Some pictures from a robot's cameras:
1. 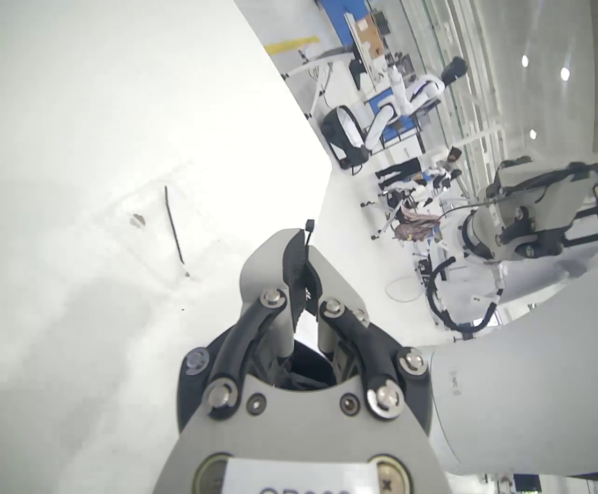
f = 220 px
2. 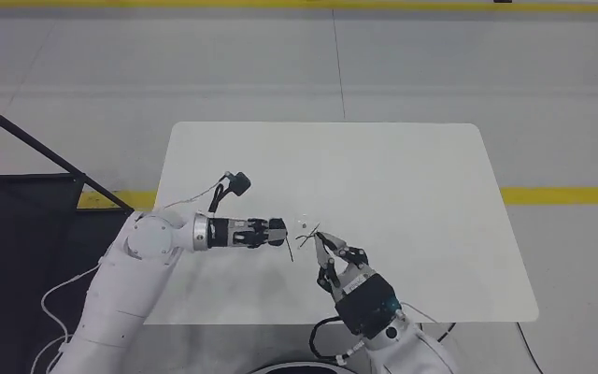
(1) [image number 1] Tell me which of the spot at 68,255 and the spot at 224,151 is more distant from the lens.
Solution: the spot at 224,151
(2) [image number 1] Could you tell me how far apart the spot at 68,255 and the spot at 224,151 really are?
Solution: approximately 0.8 ft
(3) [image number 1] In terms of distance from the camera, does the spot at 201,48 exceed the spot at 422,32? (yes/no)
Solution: no
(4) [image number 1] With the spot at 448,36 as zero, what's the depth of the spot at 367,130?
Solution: approximately -4.7 ft
